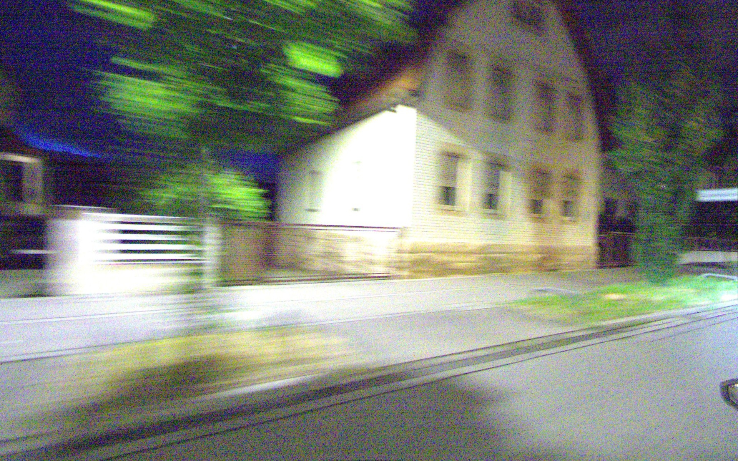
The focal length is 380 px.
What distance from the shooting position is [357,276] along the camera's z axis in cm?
997

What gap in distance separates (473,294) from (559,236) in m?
7.58

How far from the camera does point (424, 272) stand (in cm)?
1053

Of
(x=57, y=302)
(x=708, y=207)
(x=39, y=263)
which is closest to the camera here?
(x=57, y=302)

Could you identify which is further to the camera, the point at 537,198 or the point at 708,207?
the point at 708,207

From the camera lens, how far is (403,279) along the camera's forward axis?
381 inches

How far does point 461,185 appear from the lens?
36.9 feet

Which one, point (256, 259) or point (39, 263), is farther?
point (39, 263)

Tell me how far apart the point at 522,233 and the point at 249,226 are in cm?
897

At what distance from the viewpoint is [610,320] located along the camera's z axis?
6.29 m

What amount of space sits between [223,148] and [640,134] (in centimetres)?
911

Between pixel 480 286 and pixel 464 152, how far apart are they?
4181 mm

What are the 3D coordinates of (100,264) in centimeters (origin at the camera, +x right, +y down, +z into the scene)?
(-486, 53, 677)

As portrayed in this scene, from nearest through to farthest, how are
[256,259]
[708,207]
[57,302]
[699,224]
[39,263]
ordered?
[57,302] < [256,259] < [39,263] < [708,207] < [699,224]

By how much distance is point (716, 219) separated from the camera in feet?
70.7

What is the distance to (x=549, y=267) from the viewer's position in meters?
13.4

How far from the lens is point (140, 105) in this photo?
3652 millimetres

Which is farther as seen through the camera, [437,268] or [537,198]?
[537,198]

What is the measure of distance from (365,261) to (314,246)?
5592 mm

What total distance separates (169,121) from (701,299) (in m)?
10.7

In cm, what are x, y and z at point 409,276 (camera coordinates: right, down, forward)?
(100, 111, 1008)

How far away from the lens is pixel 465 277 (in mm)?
10352

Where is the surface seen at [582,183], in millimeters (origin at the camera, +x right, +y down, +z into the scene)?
(8059, -1826, 14465)
